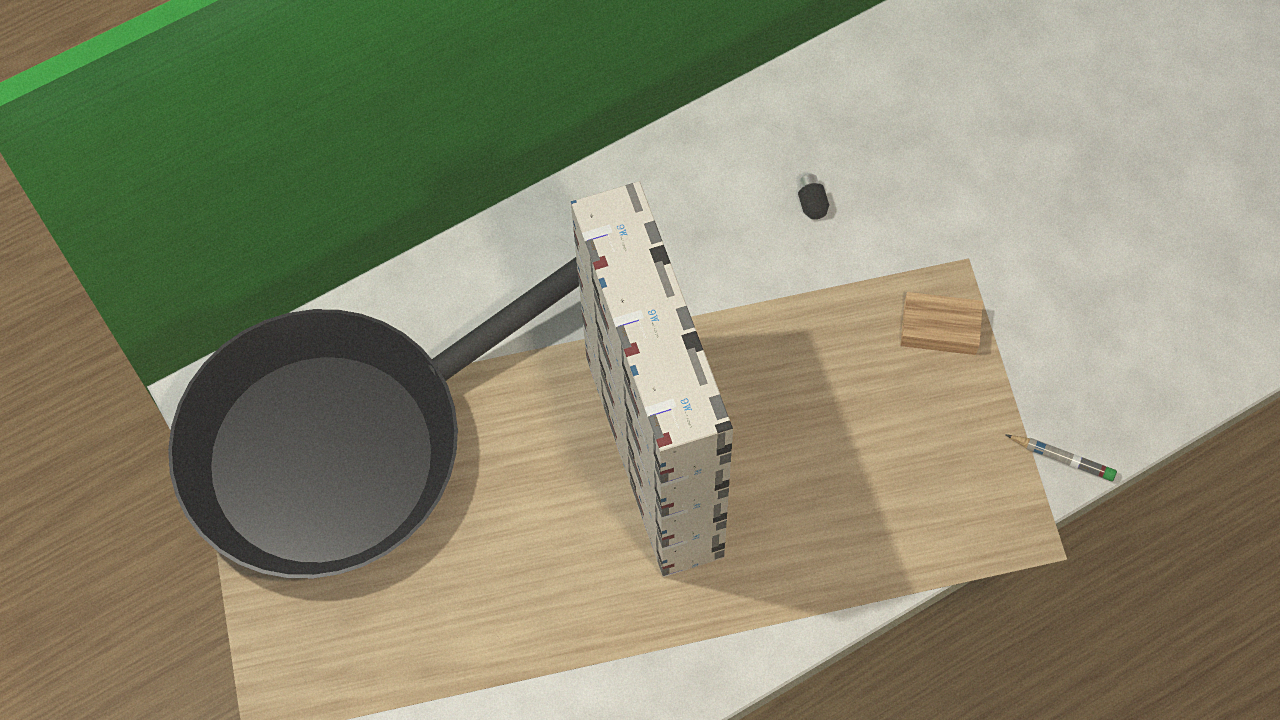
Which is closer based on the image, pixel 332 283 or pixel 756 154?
pixel 756 154

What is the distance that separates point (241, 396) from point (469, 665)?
12.29 inches

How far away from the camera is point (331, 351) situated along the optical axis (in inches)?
68.11

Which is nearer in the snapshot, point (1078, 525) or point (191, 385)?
point (191, 385)

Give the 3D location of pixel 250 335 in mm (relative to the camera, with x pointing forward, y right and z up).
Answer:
(1703, -331, 21)

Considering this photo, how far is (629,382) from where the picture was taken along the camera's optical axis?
1450 mm

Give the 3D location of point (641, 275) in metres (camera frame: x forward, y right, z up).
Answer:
(1.445, 0.001, 0.061)

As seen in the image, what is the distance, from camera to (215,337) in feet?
6.752

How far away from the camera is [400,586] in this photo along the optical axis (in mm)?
1653

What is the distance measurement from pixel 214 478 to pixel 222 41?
36.5cm

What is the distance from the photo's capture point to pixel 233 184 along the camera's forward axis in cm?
184.3

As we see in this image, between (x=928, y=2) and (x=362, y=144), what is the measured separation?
0.550 metres

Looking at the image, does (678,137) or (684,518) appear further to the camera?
(678,137)

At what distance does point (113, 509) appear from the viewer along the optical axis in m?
2.570

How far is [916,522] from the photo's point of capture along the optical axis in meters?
1.668

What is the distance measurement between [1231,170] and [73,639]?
1515 millimetres

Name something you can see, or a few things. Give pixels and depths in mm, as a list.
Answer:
- pan (326, 435): 1704 mm
- block (941, 323): 1718 mm

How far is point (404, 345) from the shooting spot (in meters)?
1.699
